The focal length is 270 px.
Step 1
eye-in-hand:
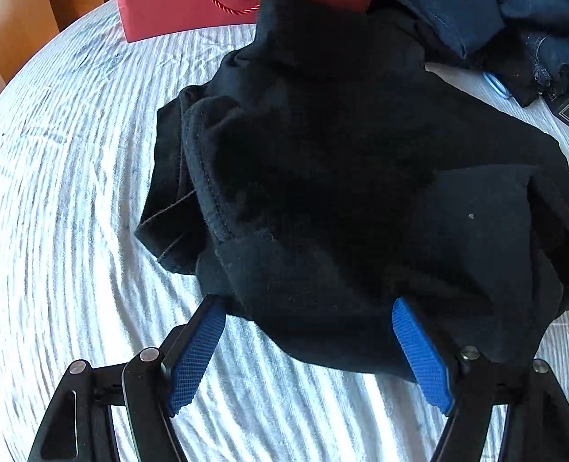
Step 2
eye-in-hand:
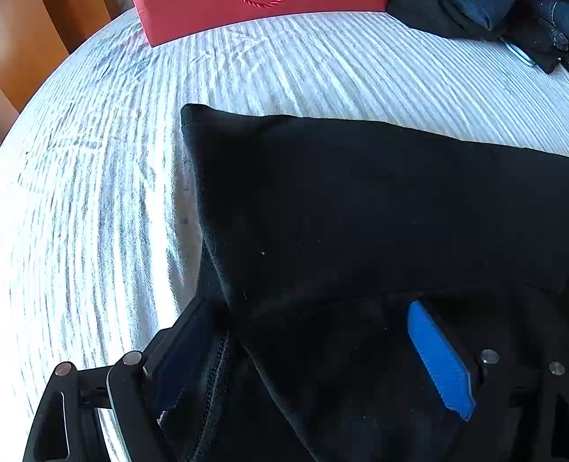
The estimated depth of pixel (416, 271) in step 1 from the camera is thirteen centimetres.
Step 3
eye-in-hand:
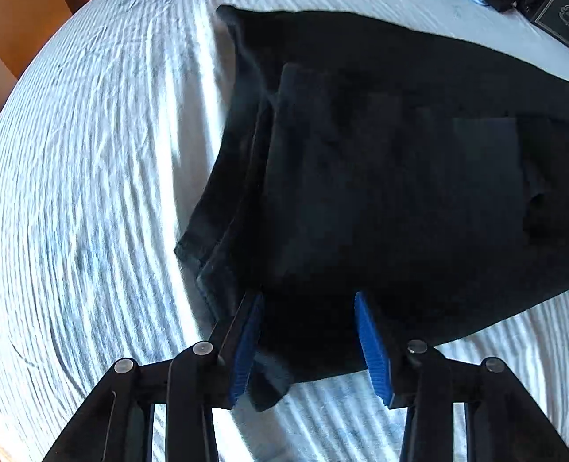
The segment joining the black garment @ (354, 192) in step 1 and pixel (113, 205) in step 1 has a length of fifteen centimetres.
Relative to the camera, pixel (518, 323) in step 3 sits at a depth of thirteen centimetres.
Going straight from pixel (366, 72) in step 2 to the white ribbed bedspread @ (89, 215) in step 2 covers twenty-three centimetres.
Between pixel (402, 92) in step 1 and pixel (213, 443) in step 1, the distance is twenty-nine centimetres.
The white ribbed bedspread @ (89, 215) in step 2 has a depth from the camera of fifteen centimetres.
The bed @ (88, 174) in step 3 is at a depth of sixteen centimetres.
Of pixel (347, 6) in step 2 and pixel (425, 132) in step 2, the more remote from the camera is pixel (347, 6) in step 2.
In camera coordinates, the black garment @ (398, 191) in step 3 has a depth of fourteen centimetres.
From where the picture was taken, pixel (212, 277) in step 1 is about thirteen centimetres away.
